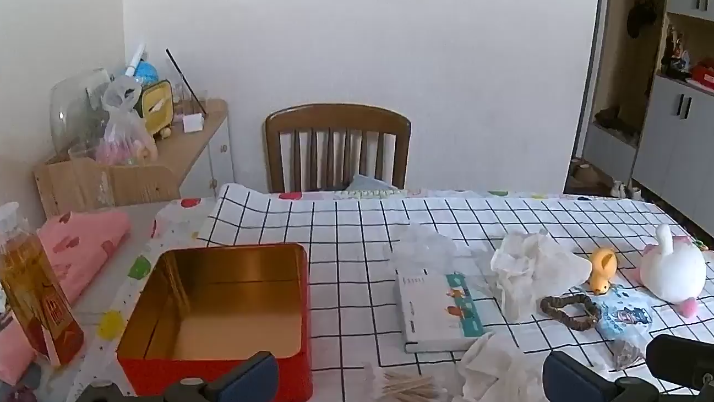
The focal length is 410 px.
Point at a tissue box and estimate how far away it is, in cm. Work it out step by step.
Position in the image: (441, 320)
Endpoints: (402, 315), (476, 307)
Size in the image = √((476 − 402)² + (315 − 307)²) = 74 px
Actual size ≈ 8.6 cm
Distance = focal length × actual size / size in the image = 410 × 8.6 / 74 = 47.6 cm
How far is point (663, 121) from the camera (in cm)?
230.0
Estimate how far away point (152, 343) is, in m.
0.383
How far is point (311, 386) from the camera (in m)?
0.371
